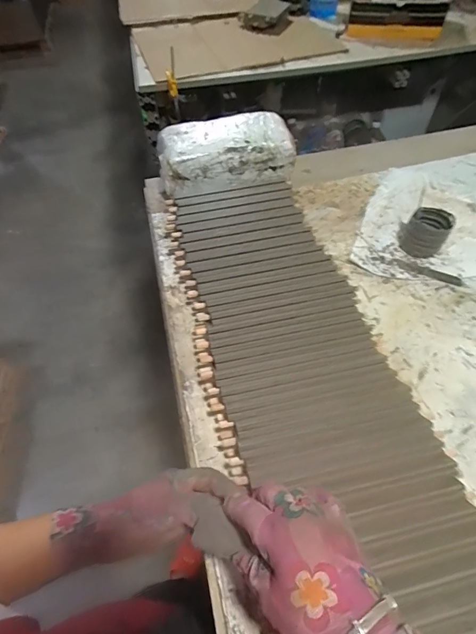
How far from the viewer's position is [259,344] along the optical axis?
0.450 m

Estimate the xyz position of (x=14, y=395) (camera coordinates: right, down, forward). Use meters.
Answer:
(-0.888, 0.314, 1.431)

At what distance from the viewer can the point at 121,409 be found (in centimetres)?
141.3

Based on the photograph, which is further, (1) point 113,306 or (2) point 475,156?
(1) point 113,306

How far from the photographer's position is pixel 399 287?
56.7 centimetres

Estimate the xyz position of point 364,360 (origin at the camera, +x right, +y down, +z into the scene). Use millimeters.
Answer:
(154, 52, 435)

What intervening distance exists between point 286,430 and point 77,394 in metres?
1.326

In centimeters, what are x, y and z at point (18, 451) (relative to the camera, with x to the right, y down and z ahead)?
(-83.6, 51.5, 137.2)

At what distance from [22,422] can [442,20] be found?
2010mm

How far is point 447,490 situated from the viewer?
348 mm

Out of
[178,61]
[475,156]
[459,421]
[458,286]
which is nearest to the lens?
[459,421]

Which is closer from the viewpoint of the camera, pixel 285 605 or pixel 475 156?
pixel 285 605

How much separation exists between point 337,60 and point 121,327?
4.434ft

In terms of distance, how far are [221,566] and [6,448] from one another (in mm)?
1354

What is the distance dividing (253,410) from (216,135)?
0.486 meters

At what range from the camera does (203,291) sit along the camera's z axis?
51.4 cm

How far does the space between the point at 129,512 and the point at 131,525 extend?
0.010 meters

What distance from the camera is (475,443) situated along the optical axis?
428 millimetres

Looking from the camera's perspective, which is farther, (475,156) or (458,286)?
(475,156)

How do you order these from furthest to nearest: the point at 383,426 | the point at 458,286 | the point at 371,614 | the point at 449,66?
the point at 449,66
the point at 458,286
the point at 383,426
the point at 371,614

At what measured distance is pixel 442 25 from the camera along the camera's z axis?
111.8cm

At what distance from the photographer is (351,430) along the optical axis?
0.381 metres

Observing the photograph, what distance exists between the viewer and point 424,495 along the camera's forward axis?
0.345m
